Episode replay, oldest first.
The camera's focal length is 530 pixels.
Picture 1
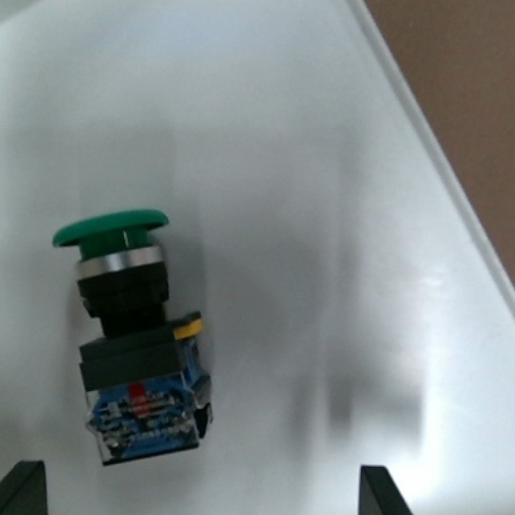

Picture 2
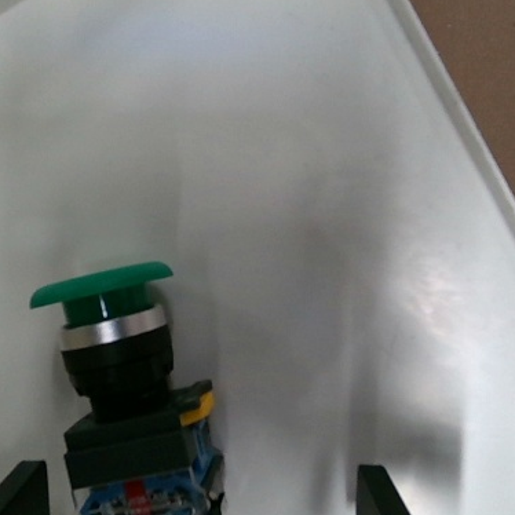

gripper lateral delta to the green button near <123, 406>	Left 21 mm
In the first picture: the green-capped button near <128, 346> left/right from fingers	Left 26 mm
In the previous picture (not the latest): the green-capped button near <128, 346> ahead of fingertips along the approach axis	12 mm
